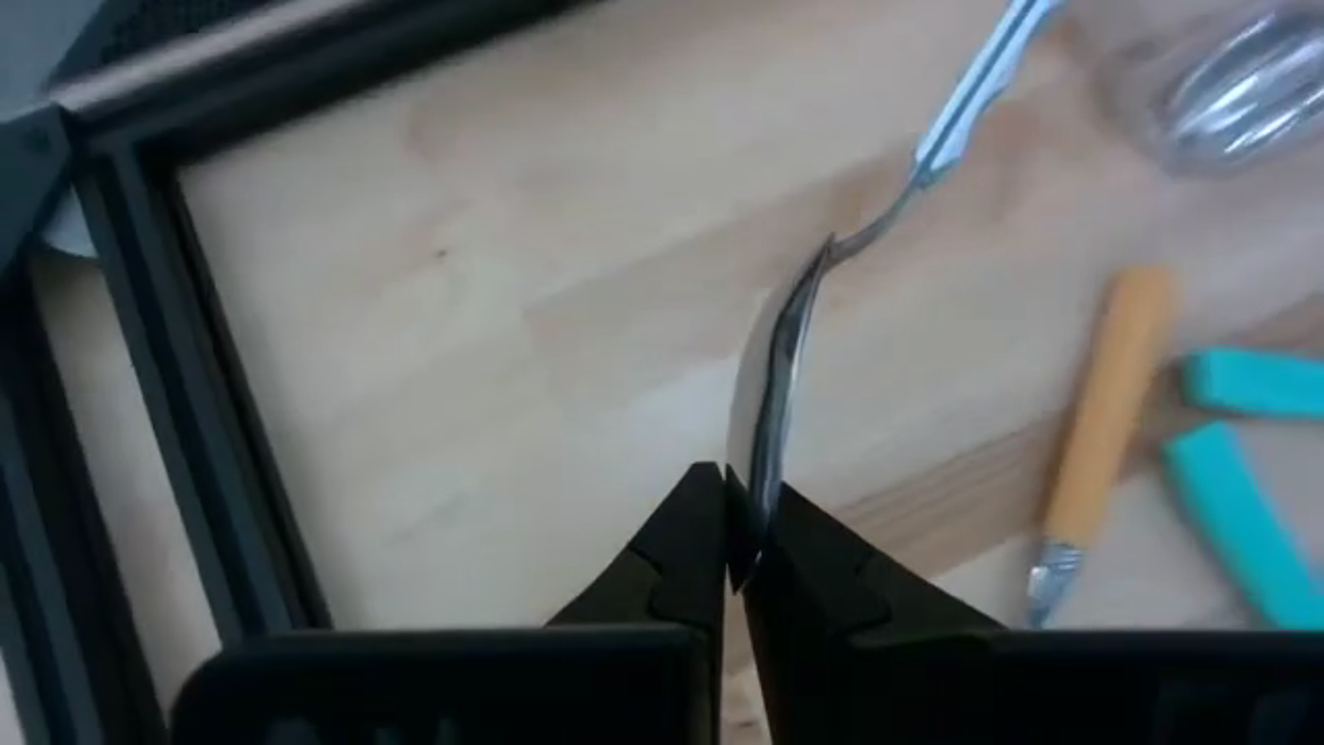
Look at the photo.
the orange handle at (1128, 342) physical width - 0.8 in
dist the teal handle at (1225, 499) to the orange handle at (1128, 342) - 2.1 in
